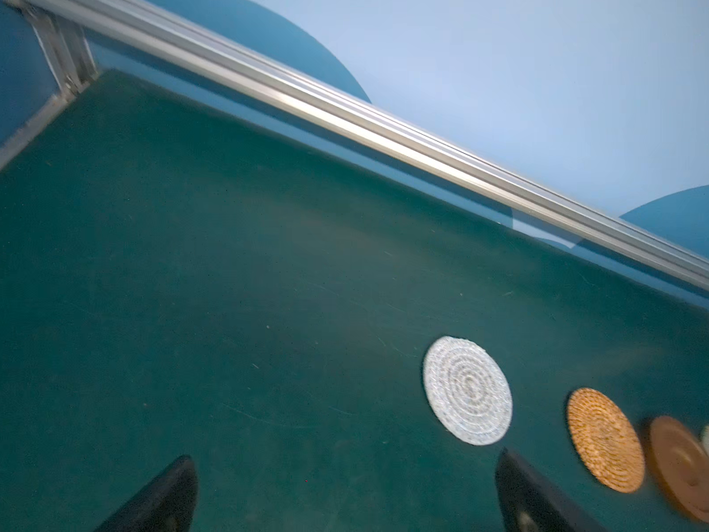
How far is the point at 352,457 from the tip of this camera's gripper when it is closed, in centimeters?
17.7

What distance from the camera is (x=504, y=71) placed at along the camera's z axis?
1.154 ft

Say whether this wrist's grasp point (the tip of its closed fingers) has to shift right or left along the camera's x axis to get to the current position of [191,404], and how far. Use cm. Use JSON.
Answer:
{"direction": "left", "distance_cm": 12.3}

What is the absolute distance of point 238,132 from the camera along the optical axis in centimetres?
38.4

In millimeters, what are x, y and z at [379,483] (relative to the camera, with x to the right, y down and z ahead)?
(21, 170, 237)

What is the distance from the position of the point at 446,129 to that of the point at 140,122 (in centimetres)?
36.2

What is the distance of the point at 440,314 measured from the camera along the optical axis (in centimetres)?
35.2

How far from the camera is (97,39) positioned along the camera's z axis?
0.34m

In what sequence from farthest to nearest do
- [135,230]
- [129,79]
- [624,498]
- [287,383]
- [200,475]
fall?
[129,79] → [624,498] → [135,230] → [287,383] → [200,475]

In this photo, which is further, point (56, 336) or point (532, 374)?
point (532, 374)

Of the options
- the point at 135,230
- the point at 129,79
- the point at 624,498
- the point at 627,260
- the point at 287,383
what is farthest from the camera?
the point at 627,260

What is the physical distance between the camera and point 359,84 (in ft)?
1.20

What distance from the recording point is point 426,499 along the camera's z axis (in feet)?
0.80

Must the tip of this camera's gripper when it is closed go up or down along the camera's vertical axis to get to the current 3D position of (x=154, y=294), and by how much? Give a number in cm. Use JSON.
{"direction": "up", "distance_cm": 3.5}

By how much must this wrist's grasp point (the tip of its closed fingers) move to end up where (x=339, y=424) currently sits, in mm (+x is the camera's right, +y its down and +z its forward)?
(-10, 71, 160)

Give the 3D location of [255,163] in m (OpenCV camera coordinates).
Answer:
(-0.121, -0.113, 0.368)

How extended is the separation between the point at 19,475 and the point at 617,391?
1.980ft

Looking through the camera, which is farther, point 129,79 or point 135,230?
point 129,79

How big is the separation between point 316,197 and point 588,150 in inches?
14.15

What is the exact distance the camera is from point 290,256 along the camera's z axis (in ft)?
1.05

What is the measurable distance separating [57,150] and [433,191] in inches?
17.37

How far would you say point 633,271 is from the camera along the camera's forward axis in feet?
1.78

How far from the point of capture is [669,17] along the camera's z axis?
0.32 meters

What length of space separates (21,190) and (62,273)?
8.9 centimetres

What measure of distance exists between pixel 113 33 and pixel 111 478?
1.208ft

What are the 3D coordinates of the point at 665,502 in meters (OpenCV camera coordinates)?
(0.358, 0.253, 0.333)
